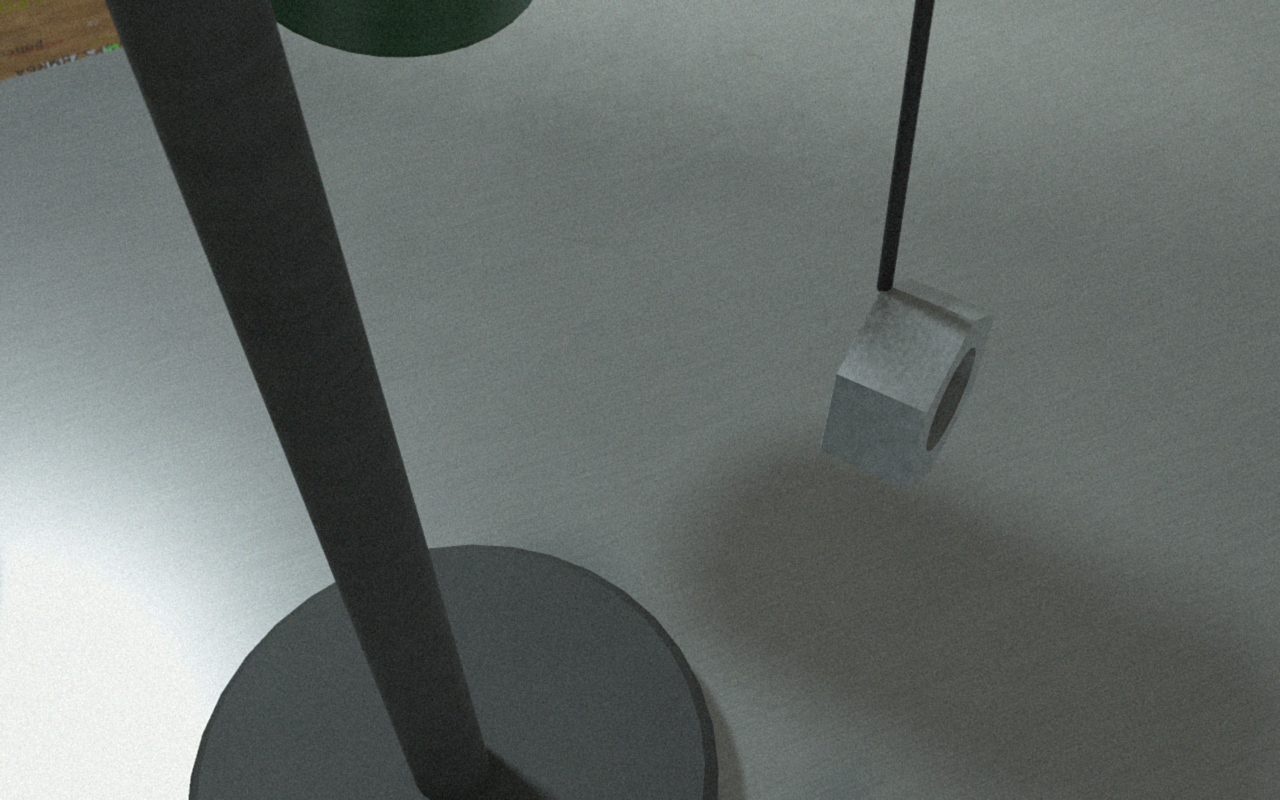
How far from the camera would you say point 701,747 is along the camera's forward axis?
333 mm

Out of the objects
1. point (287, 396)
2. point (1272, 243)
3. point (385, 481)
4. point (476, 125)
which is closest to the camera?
point (287, 396)

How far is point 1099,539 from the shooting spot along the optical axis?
0.377m

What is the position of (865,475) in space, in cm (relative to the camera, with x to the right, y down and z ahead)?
(5.8, 2.0, 39.1)

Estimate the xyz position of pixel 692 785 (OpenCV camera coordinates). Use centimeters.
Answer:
(1.1, 8.4, 32.8)

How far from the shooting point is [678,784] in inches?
12.94

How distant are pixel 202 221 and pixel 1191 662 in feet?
0.870

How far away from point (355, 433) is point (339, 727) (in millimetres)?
140

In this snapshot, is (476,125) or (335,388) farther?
(476,125)

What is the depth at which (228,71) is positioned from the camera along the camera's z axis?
16.4 centimetres

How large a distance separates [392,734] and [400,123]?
8.41 inches

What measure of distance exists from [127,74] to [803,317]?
0.787ft

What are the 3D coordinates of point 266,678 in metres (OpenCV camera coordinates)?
(-0.086, 0.064, 0.347)

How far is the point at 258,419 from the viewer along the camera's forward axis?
1.343 ft

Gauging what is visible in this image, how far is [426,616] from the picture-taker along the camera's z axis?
267 millimetres

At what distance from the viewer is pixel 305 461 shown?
0.732 feet

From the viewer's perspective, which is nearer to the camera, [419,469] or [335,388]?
[335,388]

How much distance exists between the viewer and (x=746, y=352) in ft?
1.367

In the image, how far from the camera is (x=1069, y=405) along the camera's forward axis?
40.2cm

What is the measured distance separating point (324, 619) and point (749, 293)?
15.2cm

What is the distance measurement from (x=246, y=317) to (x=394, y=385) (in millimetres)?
218

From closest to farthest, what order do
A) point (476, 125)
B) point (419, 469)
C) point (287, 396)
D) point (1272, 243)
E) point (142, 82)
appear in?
point (142, 82), point (287, 396), point (419, 469), point (1272, 243), point (476, 125)

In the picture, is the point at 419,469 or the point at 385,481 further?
the point at 419,469
